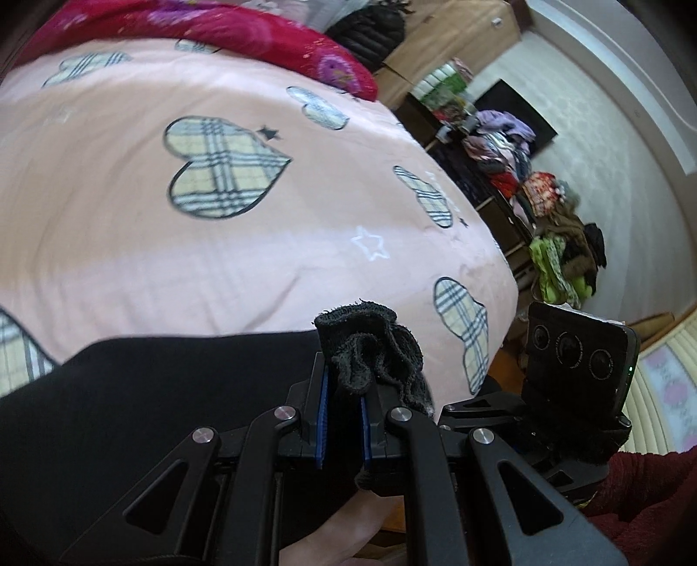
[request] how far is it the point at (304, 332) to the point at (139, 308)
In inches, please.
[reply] 5.3 inches
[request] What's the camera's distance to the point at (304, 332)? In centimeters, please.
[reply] 21.9 centimeters
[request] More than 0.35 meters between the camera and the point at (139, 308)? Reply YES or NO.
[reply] NO
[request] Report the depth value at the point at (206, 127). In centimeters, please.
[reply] 29.3 centimeters
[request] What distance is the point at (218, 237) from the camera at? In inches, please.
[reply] 9.1 inches
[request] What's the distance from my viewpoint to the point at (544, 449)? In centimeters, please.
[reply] 10.2 centimeters
